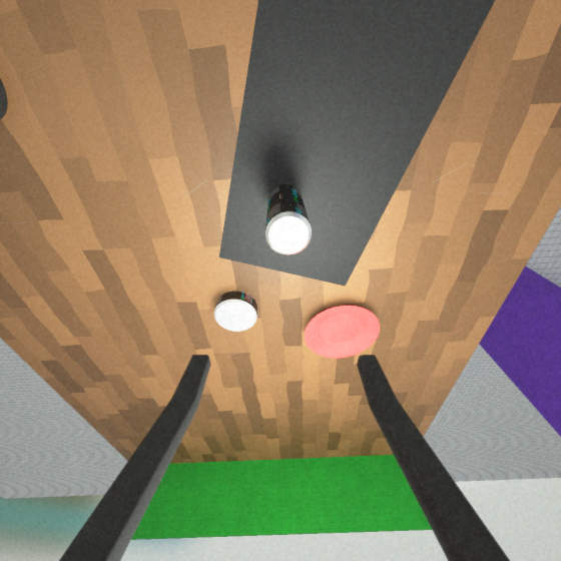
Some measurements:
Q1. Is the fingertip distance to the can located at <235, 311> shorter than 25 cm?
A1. no

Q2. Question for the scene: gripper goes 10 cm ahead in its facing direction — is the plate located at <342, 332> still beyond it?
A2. yes

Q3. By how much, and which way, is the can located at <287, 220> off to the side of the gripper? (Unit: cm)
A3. right: 0.4

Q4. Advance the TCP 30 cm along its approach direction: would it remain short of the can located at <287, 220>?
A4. no

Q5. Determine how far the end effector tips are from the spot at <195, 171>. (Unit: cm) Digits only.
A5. 33.2

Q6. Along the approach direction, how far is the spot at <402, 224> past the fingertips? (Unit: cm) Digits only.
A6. 31.1

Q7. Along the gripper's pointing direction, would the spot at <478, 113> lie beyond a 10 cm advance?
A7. yes

